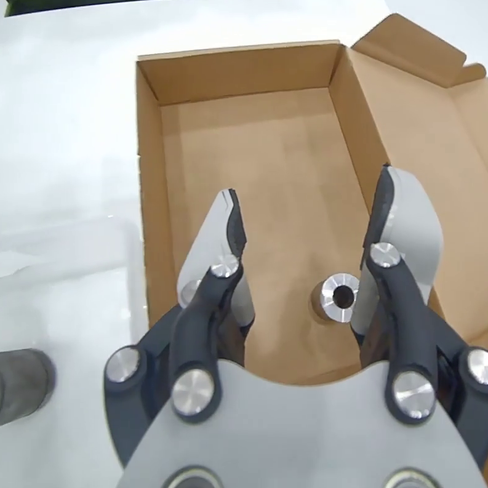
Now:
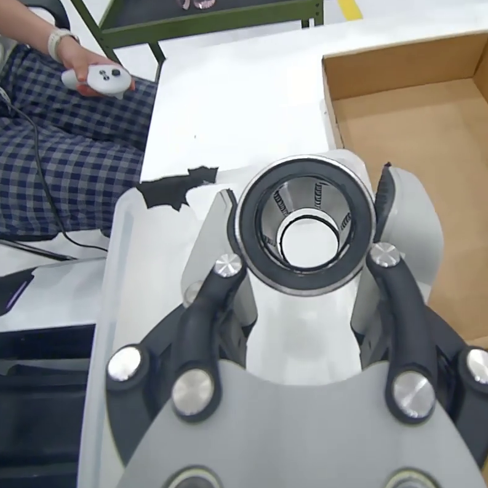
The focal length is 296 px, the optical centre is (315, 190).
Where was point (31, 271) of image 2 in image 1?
out of view
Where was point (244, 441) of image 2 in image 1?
on the gripper
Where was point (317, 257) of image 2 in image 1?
[123, 305]
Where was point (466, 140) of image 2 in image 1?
[309, 161]
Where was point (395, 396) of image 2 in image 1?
on the gripper
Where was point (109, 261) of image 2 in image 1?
out of view
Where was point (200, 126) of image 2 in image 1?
out of view
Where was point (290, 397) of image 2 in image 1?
on the gripper
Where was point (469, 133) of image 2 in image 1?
[313, 153]
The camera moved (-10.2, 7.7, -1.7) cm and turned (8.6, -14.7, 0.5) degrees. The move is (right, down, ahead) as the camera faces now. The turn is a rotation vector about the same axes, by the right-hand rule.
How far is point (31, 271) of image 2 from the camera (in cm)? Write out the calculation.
Same point in image 1: out of view, so can't triangulate
Depth by eye ≈ 56.6 cm
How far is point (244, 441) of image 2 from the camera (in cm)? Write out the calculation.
Same point in image 1: it moves with the camera, so can't triangulate
Depth by eye ≈ 5.1 cm
